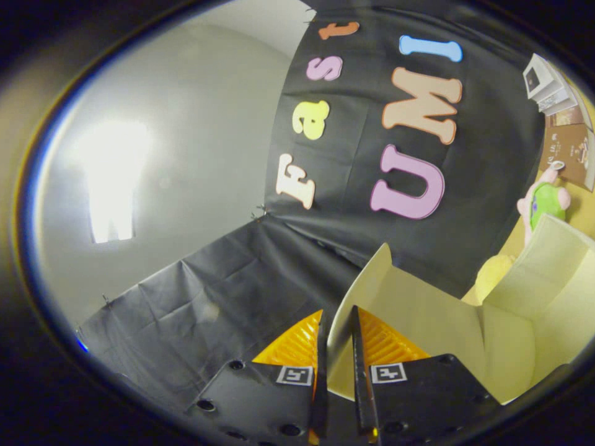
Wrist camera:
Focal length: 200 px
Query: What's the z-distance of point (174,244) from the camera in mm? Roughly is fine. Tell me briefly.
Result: Approximately 1417 millimetres.
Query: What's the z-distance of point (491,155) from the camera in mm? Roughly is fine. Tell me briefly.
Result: Approximately 454 millimetres.
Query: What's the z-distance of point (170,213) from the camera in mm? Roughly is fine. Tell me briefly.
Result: Approximately 1307 millimetres.
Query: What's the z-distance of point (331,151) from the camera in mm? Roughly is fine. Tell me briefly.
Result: Approximately 966 millimetres.
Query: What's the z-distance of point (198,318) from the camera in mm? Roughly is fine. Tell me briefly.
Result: Approximately 719 millimetres.
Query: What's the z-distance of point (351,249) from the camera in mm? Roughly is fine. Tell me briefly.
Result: Approximately 1064 millimetres.
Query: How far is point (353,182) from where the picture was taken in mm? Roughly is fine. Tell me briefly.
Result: About 937 millimetres.
